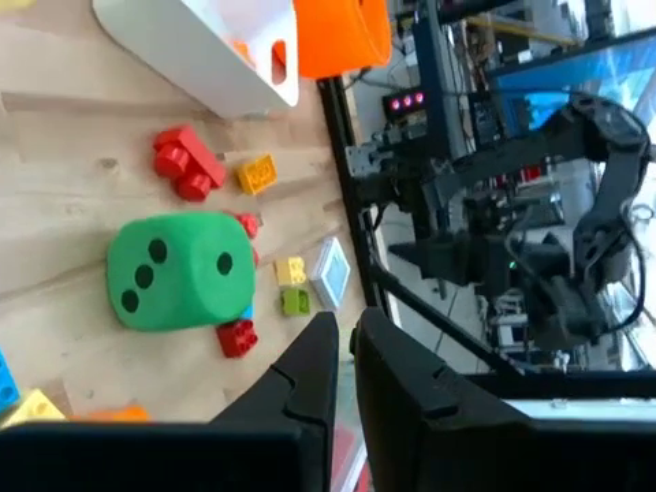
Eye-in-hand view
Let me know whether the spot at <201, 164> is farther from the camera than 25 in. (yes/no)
no

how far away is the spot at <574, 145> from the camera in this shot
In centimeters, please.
Roughly 66.6 cm.

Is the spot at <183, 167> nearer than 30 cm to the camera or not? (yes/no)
no

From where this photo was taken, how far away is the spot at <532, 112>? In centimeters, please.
Maybe 118.5 cm.

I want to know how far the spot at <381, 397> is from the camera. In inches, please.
Estimated at 3.1 in.

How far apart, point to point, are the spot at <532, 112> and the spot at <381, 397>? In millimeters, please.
About 1280 mm, straight-line.

